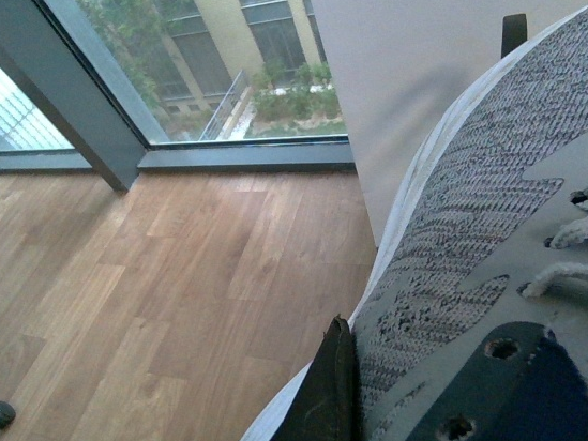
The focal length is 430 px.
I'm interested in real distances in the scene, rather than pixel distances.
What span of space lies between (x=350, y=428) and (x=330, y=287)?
0.911 meters

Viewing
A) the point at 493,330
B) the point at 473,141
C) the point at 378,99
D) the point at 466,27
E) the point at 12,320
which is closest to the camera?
the point at 493,330

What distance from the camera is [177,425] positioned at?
86.1cm

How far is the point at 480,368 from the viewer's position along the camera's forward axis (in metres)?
0.062

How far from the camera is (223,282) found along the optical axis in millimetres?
1075

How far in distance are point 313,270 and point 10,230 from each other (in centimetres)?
115.7

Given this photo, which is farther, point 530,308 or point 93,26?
point 93,26

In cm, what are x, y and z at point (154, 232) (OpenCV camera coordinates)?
(-41.0, 3.7, 128.2)

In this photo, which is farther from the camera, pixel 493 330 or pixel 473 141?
pixel 473 141

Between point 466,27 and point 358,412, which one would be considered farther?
point 466,27

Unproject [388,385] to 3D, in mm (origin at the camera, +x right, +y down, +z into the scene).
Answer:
(17, 30, 76)

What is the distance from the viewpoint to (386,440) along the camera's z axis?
0.067m

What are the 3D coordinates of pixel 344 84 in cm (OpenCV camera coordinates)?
(6.7, -18.0, 57.2)

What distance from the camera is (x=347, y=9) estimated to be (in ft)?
1.609

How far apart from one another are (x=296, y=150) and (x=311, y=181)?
12.5 centimetres

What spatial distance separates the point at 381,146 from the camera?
2.140 ft

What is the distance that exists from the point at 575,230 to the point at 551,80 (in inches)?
2.26

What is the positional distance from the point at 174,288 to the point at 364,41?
2.672 ft

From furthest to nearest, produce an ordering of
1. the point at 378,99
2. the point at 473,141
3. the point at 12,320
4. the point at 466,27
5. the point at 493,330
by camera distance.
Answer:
the point at 12,320
the point at 378,99
the point at 466,27
the point at 473,141
the point at 493,330

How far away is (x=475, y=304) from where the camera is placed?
7.9 cm

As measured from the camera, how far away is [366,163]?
68.2cm

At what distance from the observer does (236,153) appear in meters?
1.376

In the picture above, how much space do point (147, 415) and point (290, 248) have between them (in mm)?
493
